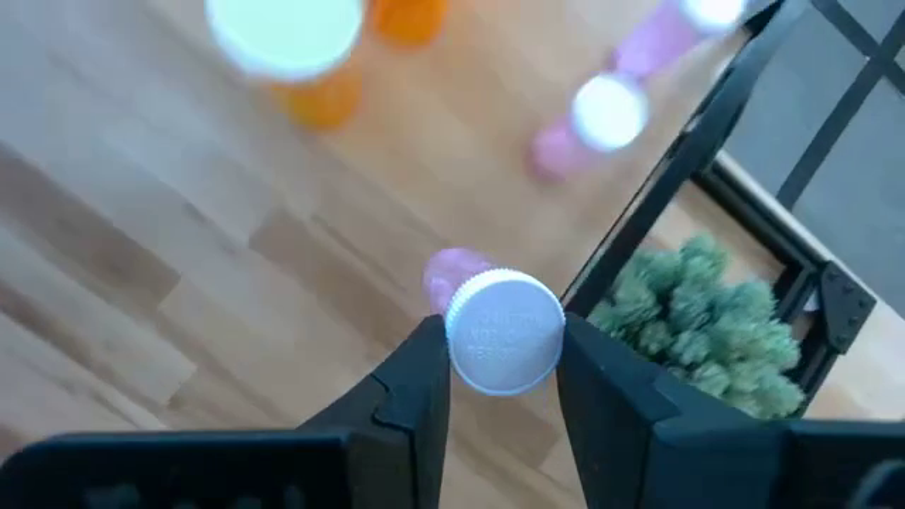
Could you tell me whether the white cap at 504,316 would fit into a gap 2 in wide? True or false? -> True.
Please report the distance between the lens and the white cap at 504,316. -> 3.8 in.
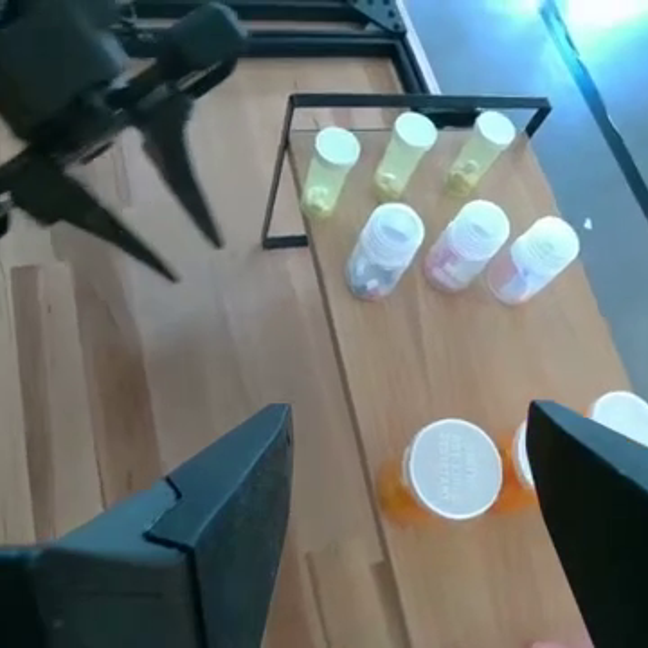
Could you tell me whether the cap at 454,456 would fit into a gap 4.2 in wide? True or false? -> True.
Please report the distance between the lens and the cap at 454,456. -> 10.6 in.
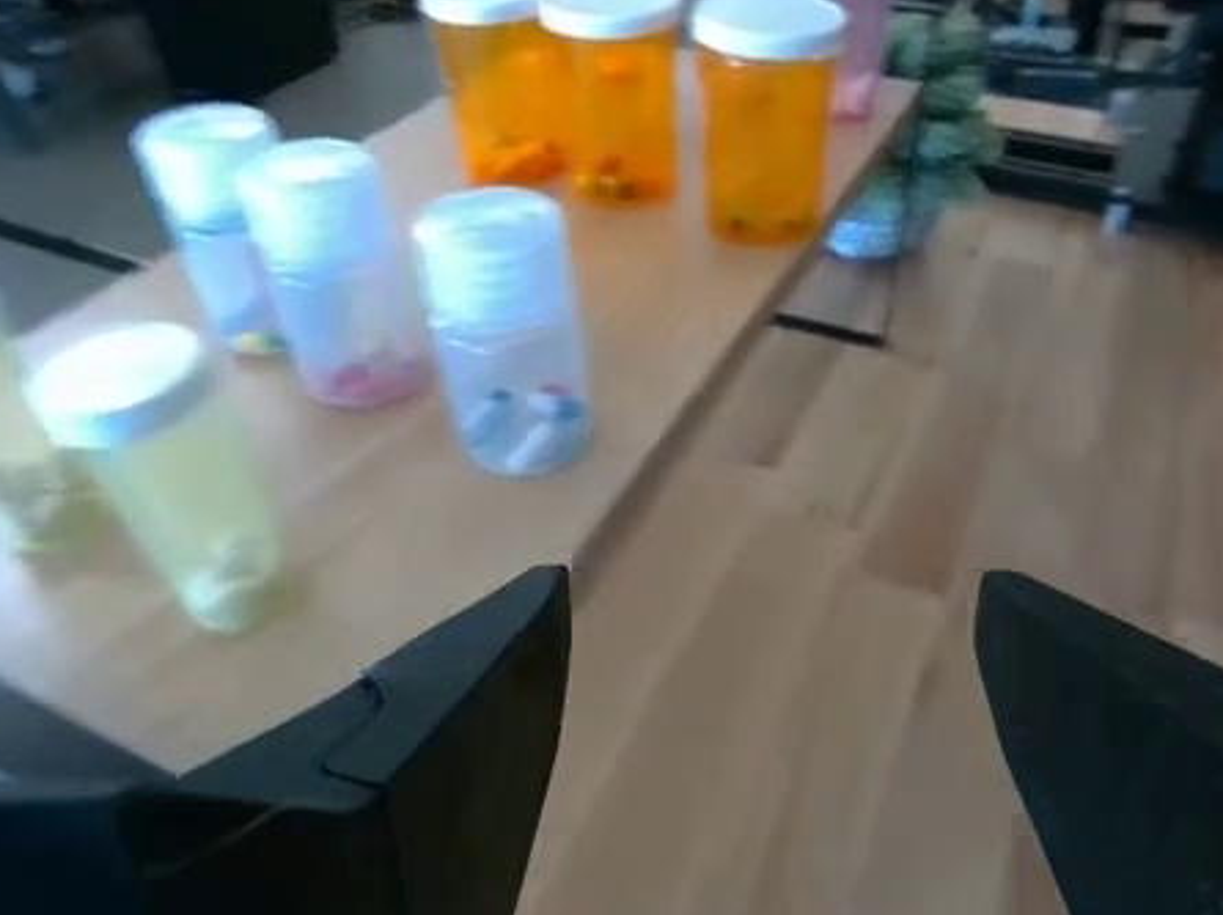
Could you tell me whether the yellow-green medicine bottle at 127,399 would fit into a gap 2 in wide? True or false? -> True.
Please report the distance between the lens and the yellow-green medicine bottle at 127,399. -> 5.7 in.
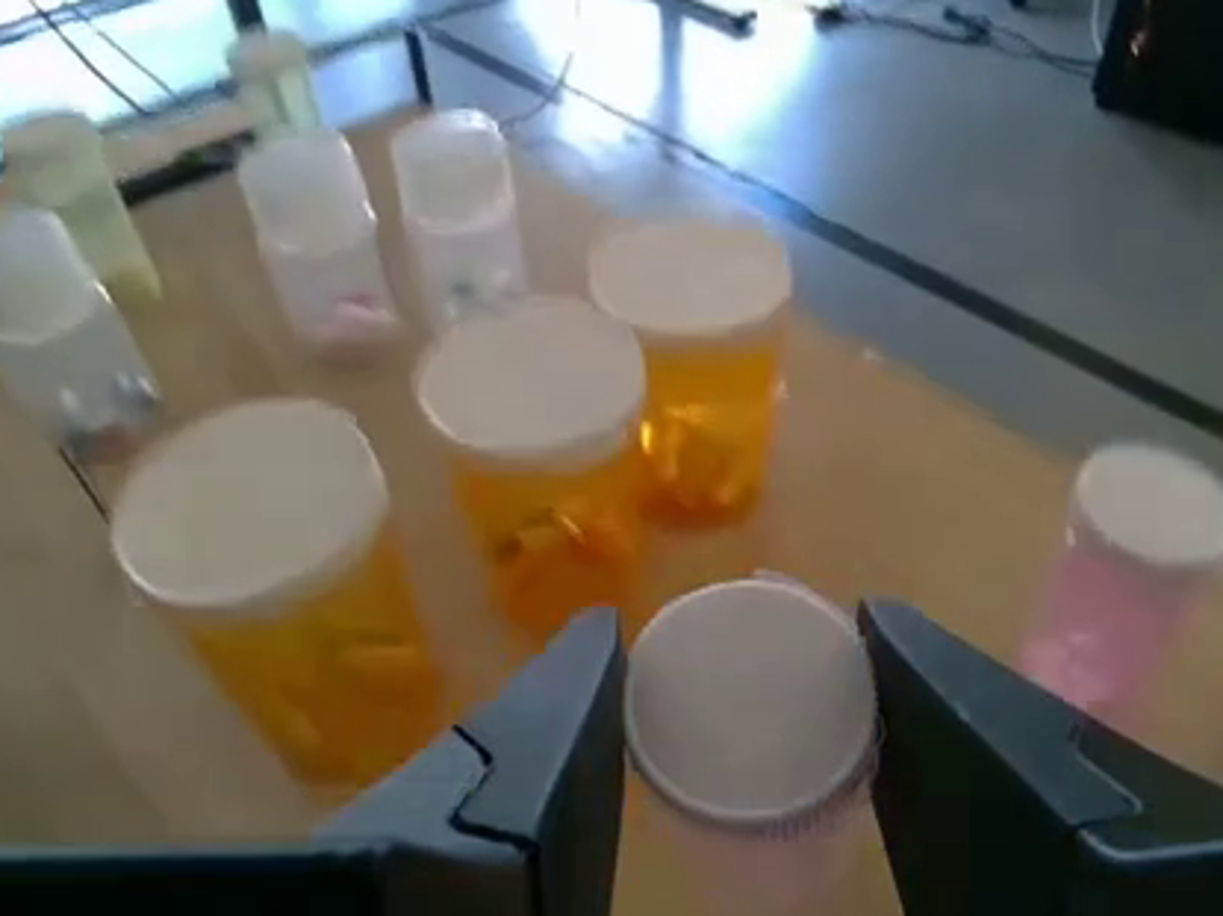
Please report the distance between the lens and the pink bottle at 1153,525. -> 6.4 in.
